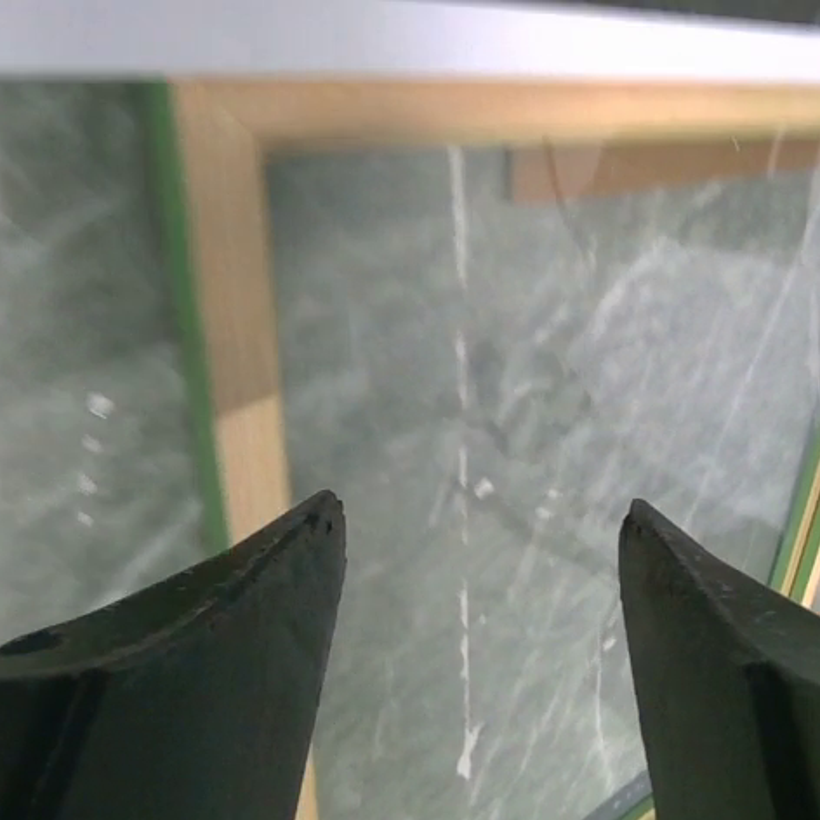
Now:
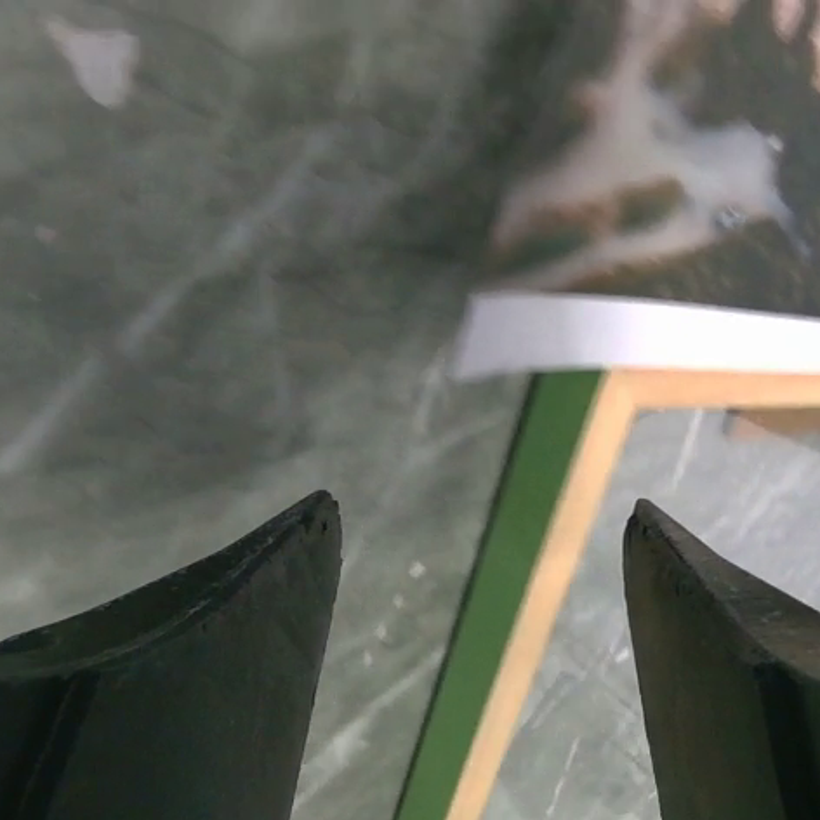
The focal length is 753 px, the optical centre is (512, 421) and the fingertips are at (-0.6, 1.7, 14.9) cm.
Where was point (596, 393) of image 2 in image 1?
[177, 122]
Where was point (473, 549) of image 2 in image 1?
[176, 374]
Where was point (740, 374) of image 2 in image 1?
[428, 84]
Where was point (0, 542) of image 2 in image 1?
out of view
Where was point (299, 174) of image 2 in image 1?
out of view
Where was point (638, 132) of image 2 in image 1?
out of view
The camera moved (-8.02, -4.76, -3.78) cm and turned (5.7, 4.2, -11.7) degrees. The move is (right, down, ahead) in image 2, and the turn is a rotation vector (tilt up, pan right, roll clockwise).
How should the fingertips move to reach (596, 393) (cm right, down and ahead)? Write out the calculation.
Match in image 1: (177, 122)
Lens distortion: small
With the camera's turn undone = (177, 122) rotated by (-5.7, -4.2, 11.7) degrees = (184, 131)
Parallax in x = 184 − 596 = -412 px
Pixels from centre = 184 − 512 = -328 px
Depth = (focal length × move right − pixels from centre × move ahead) ÷ parallax = (753 × (-8.02) − (-328) × (-3.78)) ÷ (-412) = (-6039.06 − 1239.84) ÷ (-412) = -7278.9 ÷ (-412) = 17.7 cm
Right of the camera = (x − centre x) × depth ÷ focal length = (596 − 512) × 17.7 ÷ 753 = 2.0 cm
Down from the camera = (y − centre y) × depth ÷ focal length = (393 − 421) × 17.7 ÷ 753 = -0.7 cm
Offset = (right, down, depth) − fingertips = (2.0, -0.7, 17.7) − (-0.6, 1.7, 14.9) = (2.6, -2.4, 2.8) cm
Between the fingers? no
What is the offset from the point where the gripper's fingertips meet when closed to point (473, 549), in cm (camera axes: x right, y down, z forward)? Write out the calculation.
Match in image 1: (176, 374)
Lens distortion: small
With the camera's turn undone = (176, 374) rotated by (-5.7, -4.2, 11.7) degrees = (120, 373)
Parallax in x = 120 − 473 = -353 px
Pixels from centre = 120 − 512 = -392 px
Depth = (focal length × move right − pixels from centre × move ahead) ÷ parallax = (753 × (-8.02) − (-392) × (-3.78)) ÷ (-353) = (-6039.06 − 1481.76) ÷ (-353) = -7520.82 ÷ (-353) = 21.3 cm
Right of the camera = (x − centre x) × depth ÷ focal length = (473 − 512) × 21.3 ÷ 753 = -1.1 cm
Down from the camera = (y − centre y) × depth ÷ focal length = (549 − 421) × 21.3 ÷ 753 = 3.6 cm
Offset = (right, down, depth) − fingertips = (-1.1, 3.6, 21.3) − (-0.6, 1.7, 14.9) = (-0.5, 1.9, 6.4) cm
Between the fingers? no
